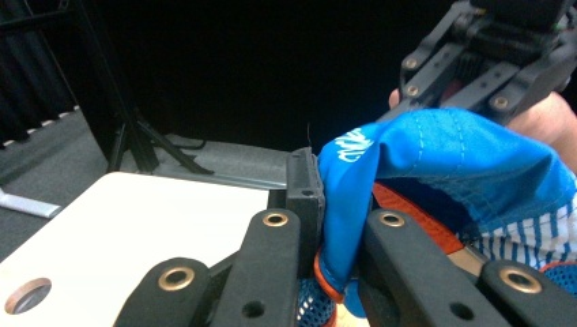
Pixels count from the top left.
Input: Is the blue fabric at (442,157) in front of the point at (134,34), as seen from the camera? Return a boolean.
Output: True
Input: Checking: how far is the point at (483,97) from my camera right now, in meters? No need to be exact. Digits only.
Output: 0.14
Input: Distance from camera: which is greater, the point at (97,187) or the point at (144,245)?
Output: point at (97,187)
